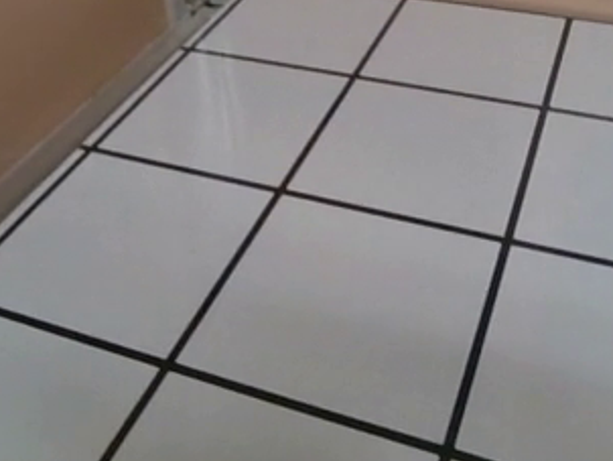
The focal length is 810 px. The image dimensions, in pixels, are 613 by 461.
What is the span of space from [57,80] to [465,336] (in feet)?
0.944

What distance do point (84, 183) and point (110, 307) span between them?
0.080 meters

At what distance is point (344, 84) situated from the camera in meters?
0.418

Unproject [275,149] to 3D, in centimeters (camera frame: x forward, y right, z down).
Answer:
(37.9, -1.5, -3.9)

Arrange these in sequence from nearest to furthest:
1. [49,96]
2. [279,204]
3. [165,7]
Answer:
[279,204] → [49,96] → [165,7]

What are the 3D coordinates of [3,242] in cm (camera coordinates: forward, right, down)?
(34.0, -12.7, 0.5)

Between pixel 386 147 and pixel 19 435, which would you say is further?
pixel 386 147

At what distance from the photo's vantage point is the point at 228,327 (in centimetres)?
29.9

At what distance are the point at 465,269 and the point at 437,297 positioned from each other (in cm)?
1.9

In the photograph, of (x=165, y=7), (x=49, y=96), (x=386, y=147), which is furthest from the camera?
(x=165, y=7)

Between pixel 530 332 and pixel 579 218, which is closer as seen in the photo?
pixel 530 332

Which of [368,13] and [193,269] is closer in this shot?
[193,269]

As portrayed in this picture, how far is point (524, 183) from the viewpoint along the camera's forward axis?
35.0 centimetres

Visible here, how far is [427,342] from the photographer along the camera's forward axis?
28.9 cm

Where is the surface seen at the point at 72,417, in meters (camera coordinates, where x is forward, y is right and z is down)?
(0.274, -0.078, 0.061)

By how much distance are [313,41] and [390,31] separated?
0.150ft

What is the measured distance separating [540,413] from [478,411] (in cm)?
2.0

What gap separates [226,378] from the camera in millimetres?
283

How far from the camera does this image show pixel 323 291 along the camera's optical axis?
31.0cm

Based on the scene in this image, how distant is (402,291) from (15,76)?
0.251 metres

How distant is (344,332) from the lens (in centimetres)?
29.4

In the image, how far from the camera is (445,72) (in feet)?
1.387

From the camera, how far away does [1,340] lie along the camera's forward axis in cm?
30.1
